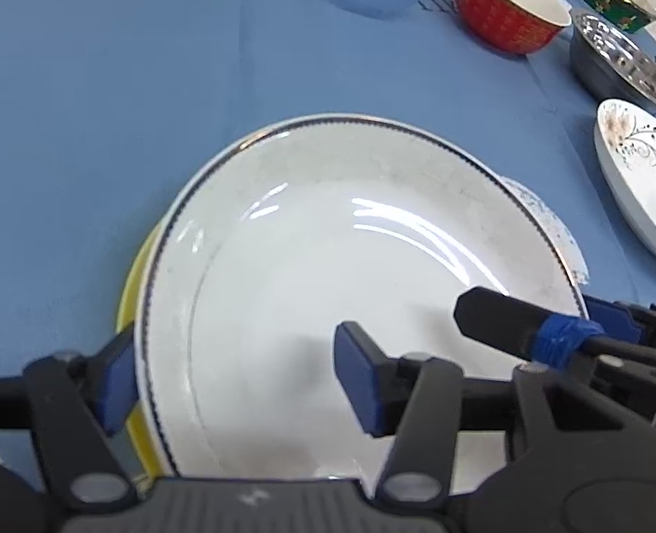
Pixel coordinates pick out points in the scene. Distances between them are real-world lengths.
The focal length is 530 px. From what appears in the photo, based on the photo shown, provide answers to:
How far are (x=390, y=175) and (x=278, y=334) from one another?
0.251 ft

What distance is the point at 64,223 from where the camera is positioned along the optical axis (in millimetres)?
183

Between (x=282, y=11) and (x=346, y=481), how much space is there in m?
0.317

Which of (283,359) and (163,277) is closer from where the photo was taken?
(163,277)

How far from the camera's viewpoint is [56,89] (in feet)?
0.704

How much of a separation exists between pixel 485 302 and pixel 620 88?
13.17 inches

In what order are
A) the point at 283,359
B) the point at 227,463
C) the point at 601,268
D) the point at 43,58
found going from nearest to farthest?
the point at 227,463, the point at 283,359, the point at 43,58, the point at 601,268

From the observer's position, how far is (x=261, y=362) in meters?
0.162

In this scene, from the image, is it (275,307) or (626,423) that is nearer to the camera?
(626,423)

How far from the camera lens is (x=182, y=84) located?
9.69 inches

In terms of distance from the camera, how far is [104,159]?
8.06 inches

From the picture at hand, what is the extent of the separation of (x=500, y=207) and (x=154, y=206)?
13.9 centimetres

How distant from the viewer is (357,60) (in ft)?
1.028

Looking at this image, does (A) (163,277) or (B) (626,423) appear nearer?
(B) (626,423)

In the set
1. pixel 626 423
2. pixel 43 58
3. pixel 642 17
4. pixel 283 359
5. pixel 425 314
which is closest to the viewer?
pixel 626 423

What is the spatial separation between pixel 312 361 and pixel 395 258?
2.11 inches

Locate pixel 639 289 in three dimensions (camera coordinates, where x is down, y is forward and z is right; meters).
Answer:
(0.020, 0.297, 0.197)

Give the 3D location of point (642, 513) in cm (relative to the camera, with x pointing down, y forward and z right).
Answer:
(3.3, 5.5, 4.1)

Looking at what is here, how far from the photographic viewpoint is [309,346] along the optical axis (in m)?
0.173

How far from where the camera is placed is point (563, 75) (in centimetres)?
43.3

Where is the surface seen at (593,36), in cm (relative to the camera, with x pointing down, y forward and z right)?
(-21.4, 44.4, 26.9)

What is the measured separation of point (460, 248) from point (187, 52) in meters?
0.173

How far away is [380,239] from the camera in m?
0.201
